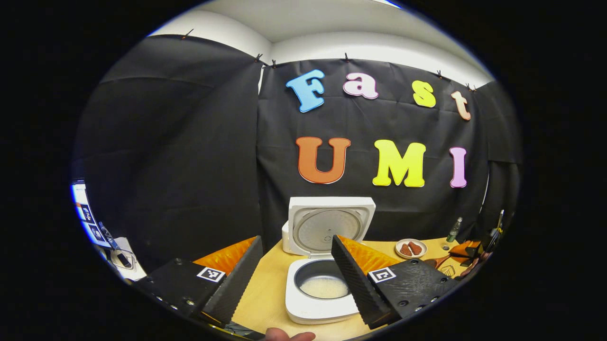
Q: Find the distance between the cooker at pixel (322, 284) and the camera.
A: About 35.3 cm.
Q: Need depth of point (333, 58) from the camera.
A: About 72.7 cm.
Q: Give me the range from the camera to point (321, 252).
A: About 40.3 cm.
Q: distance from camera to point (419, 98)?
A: About 60.7 cm.
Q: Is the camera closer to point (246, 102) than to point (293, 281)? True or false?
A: False.
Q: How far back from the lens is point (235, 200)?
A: About 73.8 cm.
